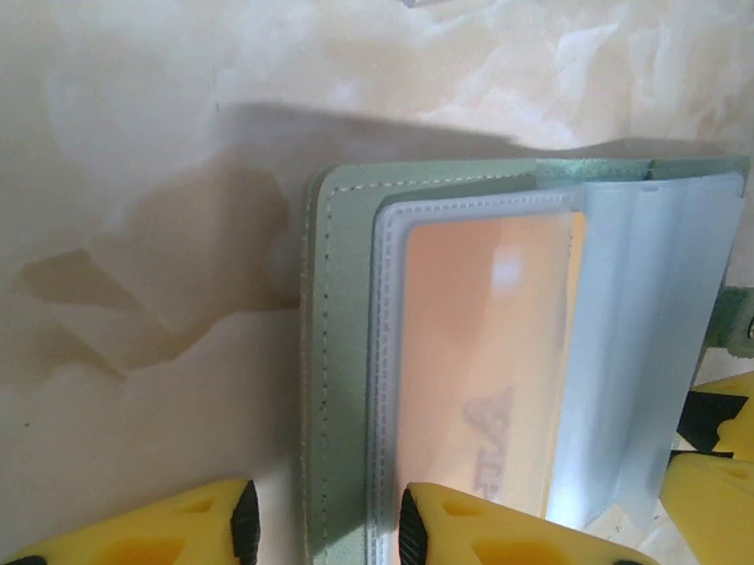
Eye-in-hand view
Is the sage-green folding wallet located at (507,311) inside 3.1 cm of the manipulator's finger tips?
no

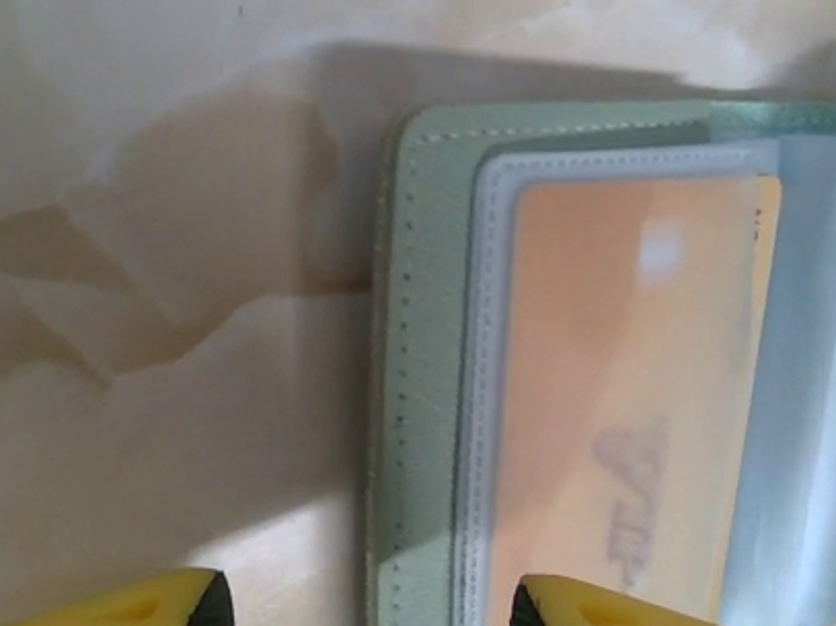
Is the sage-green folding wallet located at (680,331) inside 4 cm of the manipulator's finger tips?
no

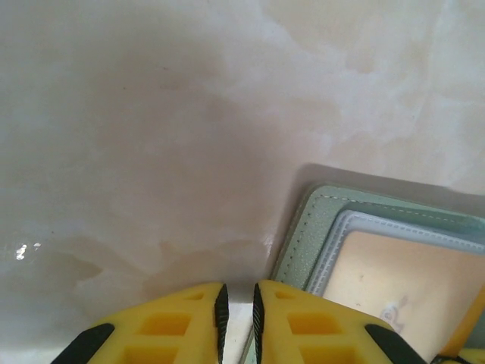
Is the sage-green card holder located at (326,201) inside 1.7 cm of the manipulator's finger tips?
no

